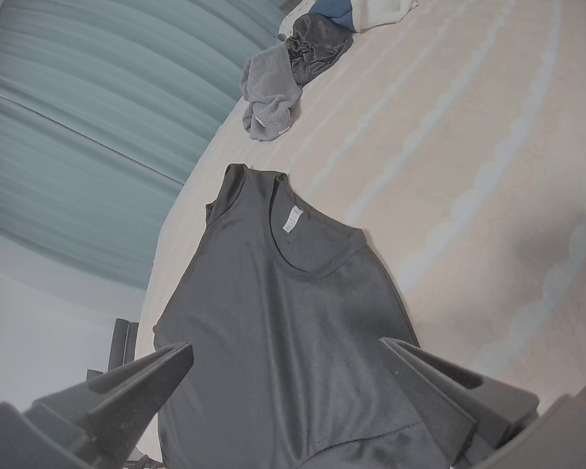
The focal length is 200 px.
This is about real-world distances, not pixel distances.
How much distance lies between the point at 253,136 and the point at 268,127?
50 mm

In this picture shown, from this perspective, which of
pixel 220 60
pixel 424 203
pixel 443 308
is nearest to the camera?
pixel 443 308

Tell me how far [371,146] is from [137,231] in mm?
2192

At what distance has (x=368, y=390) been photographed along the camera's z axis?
11.3cm

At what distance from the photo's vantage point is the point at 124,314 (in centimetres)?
180.5

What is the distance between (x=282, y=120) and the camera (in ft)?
1.130

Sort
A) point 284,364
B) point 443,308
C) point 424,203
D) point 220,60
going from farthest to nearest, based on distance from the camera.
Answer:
point 220,60 → point 284,364 → point 424,203 → point 443,308

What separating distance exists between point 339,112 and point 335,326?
10.87 inches

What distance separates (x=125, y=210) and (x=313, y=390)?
2091mm

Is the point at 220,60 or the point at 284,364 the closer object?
the point at 284,364

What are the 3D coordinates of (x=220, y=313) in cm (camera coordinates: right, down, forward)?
(-11.1, 12.1, 28.7)

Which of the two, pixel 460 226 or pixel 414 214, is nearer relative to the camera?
pixel 460 226

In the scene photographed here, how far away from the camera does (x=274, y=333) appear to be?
19.3 centimetres

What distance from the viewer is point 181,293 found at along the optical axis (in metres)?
0.446

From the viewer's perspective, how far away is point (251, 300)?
0.245m

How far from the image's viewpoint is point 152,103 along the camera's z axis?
1.088m

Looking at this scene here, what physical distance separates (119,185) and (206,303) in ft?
5.712

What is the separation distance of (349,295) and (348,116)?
0.228 m

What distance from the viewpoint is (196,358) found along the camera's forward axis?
0.289 m

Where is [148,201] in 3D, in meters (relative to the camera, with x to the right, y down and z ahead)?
(-1.270, -0.307, 1.532)

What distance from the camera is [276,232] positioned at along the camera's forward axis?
26.0 cm

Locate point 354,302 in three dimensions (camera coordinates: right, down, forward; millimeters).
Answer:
(49, 53, 151)

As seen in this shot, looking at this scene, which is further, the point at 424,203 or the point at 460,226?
the point at 424,203
